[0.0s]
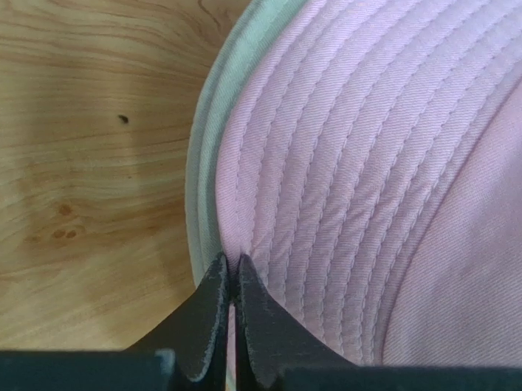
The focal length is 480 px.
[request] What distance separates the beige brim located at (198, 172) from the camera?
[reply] 14.7 centimeters
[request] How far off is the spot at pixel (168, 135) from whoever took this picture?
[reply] 24.2 centimeters
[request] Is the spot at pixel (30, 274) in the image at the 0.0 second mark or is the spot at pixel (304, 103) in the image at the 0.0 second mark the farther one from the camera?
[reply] The spot at pixel (30, 274) in the image at the 0.0 second mark
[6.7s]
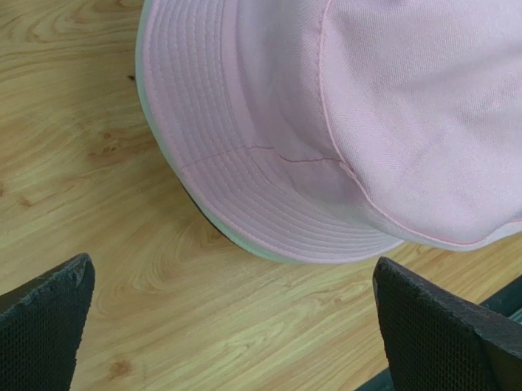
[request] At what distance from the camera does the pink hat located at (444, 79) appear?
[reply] 17.7 centimeters
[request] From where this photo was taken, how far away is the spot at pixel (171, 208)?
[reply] 37.8 centimeters
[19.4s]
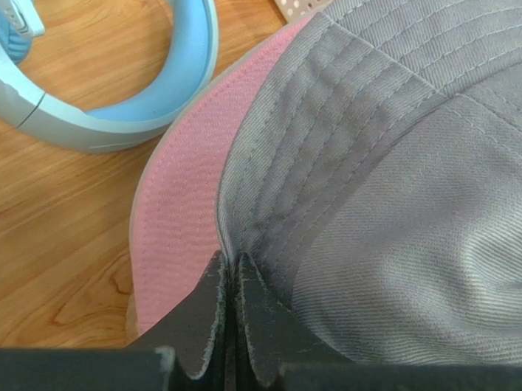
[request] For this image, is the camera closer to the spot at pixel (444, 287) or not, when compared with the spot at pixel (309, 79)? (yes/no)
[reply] Yes
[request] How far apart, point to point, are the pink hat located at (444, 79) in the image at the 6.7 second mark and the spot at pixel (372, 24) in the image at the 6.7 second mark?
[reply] 3.4 centimeters
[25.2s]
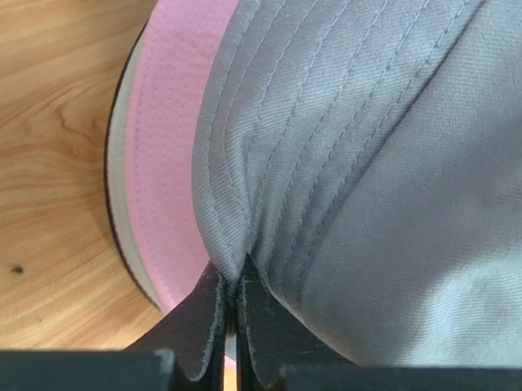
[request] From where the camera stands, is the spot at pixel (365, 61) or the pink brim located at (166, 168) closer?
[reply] The spot at pixel (365, 61)
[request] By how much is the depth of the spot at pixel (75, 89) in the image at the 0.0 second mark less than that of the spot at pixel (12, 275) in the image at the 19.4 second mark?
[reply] 4.1 centimeters
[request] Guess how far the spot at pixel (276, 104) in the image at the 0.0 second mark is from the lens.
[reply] 14.5 centimeters
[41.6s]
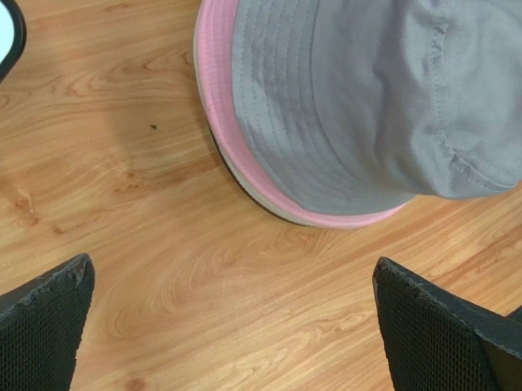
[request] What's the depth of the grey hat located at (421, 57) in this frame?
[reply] 22.8 centimeters
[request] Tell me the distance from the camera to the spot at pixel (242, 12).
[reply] 28.3 centimeters
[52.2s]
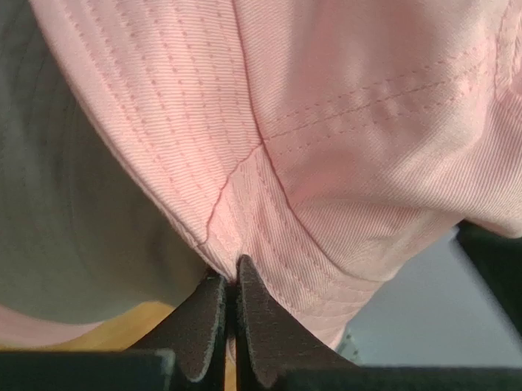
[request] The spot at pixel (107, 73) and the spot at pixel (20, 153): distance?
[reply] 8.9 centimeters
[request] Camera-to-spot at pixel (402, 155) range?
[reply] 13.5 centimeters
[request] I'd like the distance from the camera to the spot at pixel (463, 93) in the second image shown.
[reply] 18.1 centimeters
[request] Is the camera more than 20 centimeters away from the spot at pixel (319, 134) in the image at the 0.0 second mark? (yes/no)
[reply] No
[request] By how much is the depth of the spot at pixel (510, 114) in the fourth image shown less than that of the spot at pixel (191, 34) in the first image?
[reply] 11.8 centimeters
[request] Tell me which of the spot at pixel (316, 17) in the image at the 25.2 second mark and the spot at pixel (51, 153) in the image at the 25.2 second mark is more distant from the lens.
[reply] The spot at pixel (51, 153) in the image at the 25.2 second mark
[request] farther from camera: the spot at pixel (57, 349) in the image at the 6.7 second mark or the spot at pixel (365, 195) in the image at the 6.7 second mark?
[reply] The spot at pixel (365, 195) in the image at the 6.7 second mark
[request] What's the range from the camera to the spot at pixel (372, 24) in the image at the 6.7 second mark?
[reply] 16.7 centimeters
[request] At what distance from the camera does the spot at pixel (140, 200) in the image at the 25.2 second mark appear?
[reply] 16.0 centimeters
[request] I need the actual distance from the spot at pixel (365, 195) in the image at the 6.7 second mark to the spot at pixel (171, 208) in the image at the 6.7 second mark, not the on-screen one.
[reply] 22.2 centimeters
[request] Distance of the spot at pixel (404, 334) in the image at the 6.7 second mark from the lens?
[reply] 12.3 centimeters
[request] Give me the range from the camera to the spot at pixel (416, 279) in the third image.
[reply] 11.0 centimeters
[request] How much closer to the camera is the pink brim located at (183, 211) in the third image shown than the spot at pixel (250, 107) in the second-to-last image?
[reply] 14.2 centimeters
